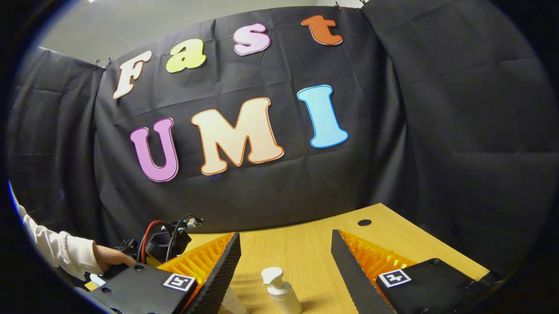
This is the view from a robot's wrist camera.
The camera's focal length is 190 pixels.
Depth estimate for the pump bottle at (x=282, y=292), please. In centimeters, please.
~23 centimeters
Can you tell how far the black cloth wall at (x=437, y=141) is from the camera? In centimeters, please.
~63 centimeters
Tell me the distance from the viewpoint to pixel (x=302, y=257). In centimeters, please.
~54 centimeters
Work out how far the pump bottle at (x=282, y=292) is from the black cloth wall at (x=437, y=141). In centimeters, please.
~90 centimeters
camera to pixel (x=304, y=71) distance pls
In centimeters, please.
~81 centimeters
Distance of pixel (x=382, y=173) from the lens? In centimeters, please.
~82 centimeters
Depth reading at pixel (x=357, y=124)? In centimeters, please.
~78 centimeters
